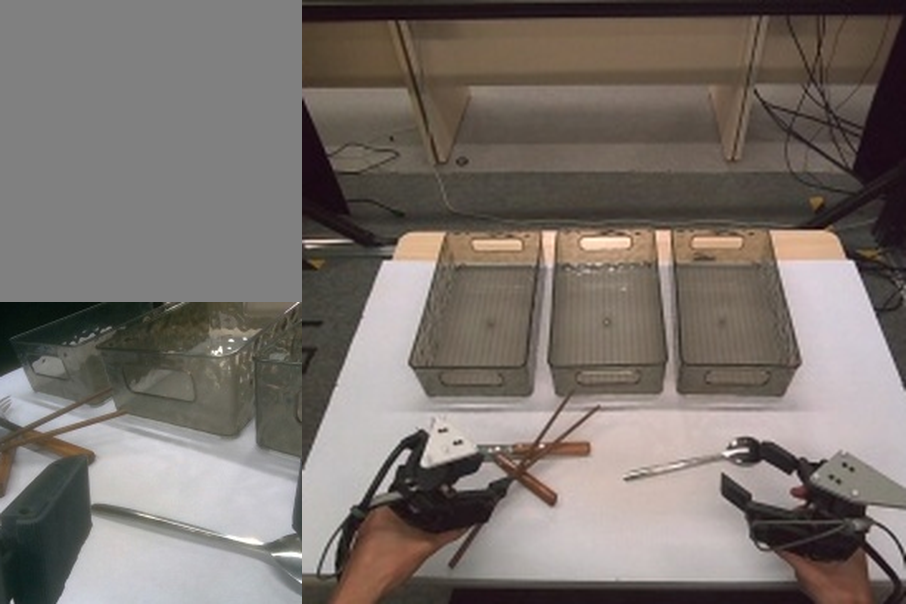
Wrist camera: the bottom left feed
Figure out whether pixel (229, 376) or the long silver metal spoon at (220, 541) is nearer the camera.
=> long silver metal spoon at (220, 541)
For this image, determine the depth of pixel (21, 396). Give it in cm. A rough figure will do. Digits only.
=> 47
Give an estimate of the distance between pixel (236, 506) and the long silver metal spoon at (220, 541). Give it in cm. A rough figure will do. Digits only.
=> 3
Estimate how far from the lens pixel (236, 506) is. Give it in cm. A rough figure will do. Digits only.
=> 22
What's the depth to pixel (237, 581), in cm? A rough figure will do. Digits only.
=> 17
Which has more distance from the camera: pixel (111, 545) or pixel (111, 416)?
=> pixel (111, 416)
